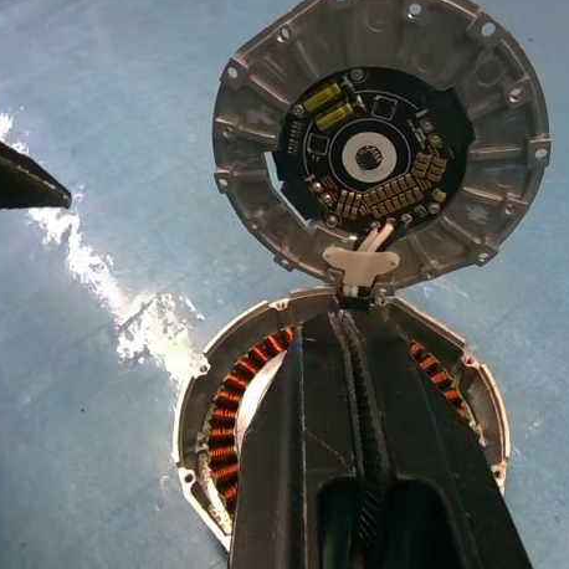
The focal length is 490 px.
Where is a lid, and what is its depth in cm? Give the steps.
Pixel: (382, 144)
Edges: (255, 234), (515, 42)
Apparent size = √((515 - 255)² + (234 - 42)²) = 323 px
Real size ≈ 9.2 cm
Depth = focal length · real size / apparent size = 490 · 9.2 / 323 = 14.0 cm
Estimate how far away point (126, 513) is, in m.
0.17
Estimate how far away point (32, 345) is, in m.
0.21
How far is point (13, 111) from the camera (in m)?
0.34
